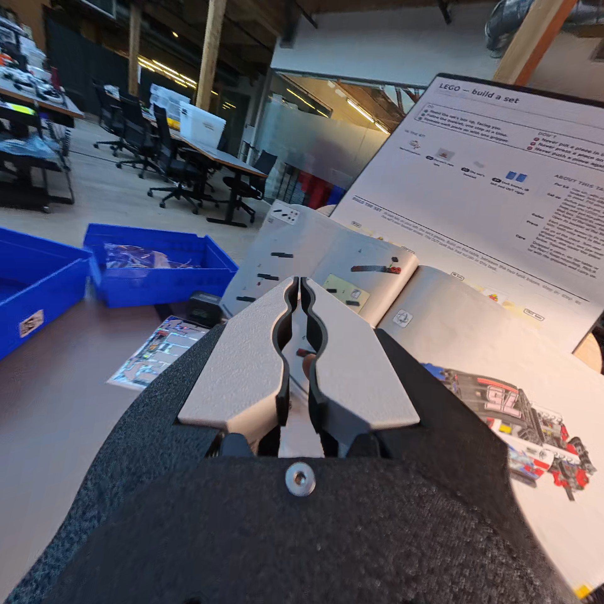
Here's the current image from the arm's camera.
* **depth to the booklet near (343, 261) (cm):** 30.4
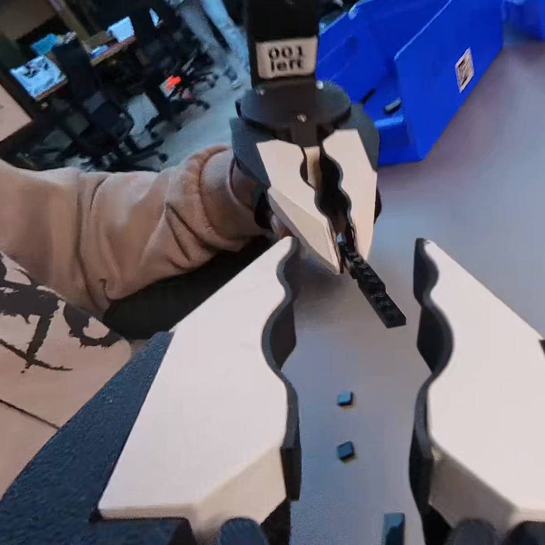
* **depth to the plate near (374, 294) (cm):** 18.6
